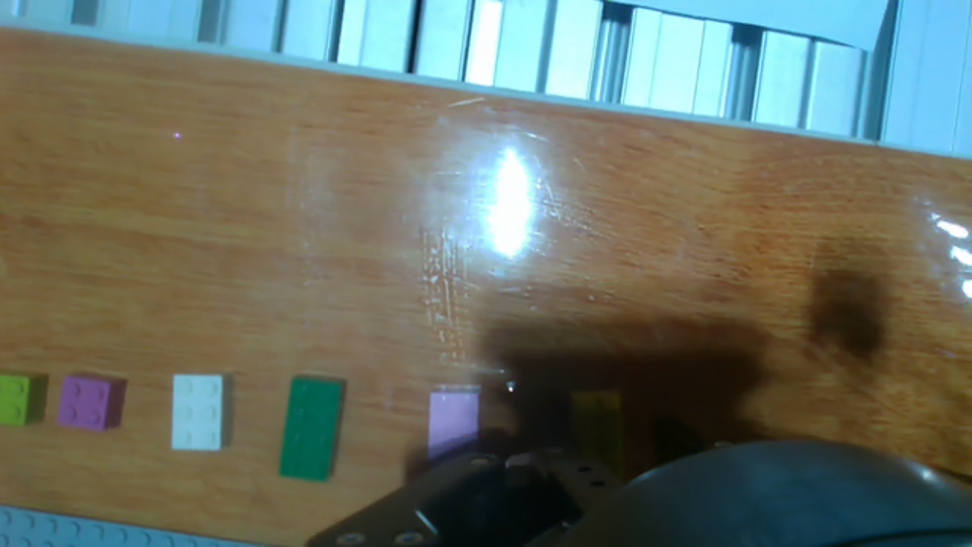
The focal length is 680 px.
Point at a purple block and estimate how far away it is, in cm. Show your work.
Location: (93, 394)
Opposite edges: (88, 427), (94, 376)
Size in pixels = √((94 − 88)² + (427 − 376)²) = 51 px
Real size ≈ 1.7 cm
Depth = focal length × real size / size in pixels = 680 × 1.7 / 51 = 22.7 cm
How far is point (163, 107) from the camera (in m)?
0.24
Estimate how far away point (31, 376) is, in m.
0.23
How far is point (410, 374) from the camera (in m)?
0.23
